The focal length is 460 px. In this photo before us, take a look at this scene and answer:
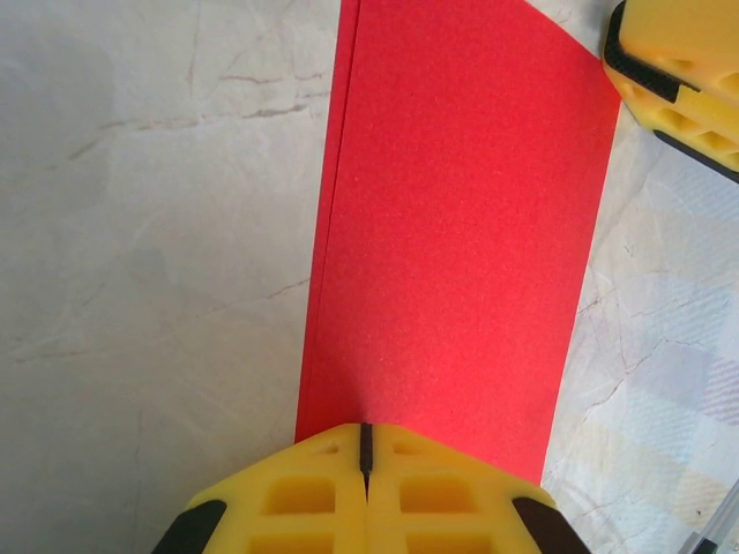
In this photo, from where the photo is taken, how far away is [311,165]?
0.235ft

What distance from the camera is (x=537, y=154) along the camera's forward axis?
10.8 centimetres

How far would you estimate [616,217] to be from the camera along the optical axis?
0.144 meters

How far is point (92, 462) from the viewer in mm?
62

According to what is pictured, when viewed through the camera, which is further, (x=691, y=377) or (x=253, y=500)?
(x=691, y=377)

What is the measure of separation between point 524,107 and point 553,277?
0.050 m

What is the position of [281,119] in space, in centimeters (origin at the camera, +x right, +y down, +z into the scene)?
(-1.2, -2.3, 6.7)

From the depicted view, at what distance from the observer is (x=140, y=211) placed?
2.28 inches

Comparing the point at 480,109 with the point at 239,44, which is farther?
the point at 480,109

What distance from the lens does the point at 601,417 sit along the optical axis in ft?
0.587

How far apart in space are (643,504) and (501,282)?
23.1cm

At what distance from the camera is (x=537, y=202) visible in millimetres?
113

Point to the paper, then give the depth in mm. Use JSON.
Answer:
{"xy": [461, 231], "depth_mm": 97}

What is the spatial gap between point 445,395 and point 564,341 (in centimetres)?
5.5

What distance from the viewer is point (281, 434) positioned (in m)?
0.081

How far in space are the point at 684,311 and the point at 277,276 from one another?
220 millimetres

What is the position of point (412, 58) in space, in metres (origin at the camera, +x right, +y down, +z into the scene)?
(0.009, -0.038, 0.078)

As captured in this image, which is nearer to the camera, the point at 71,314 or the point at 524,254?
the point at 71,314
